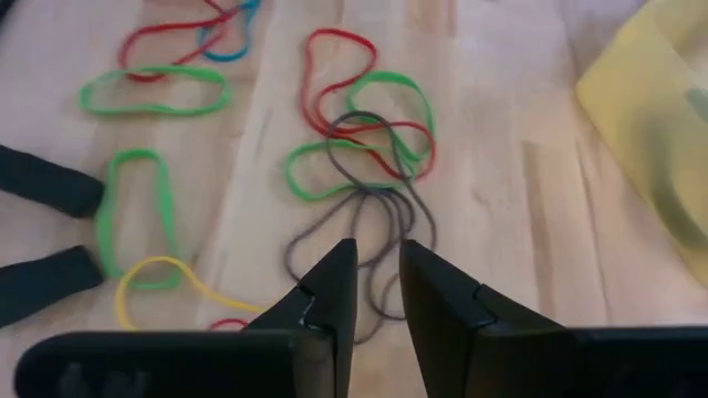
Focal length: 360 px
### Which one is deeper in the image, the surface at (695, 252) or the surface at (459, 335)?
surface at (695, 252)

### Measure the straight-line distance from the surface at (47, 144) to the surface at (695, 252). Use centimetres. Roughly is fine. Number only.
37

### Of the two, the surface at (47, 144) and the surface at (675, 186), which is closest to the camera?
surface at (47, 144)

